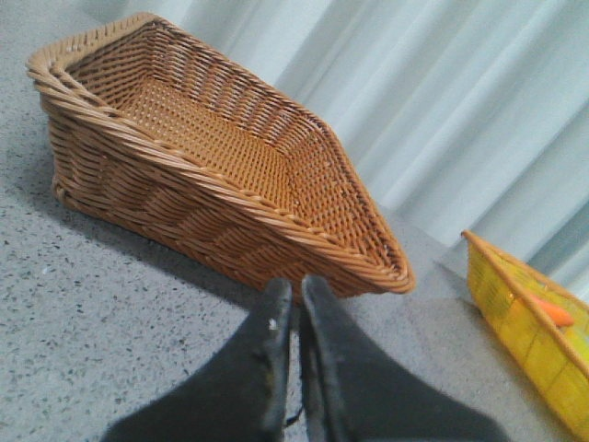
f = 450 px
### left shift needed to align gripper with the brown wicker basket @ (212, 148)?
yes

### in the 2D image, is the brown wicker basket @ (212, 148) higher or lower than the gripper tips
higher

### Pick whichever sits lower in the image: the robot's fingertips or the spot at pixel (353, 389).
the spot at pixel (353, 389)

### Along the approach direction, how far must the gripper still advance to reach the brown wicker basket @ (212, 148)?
30.1cm

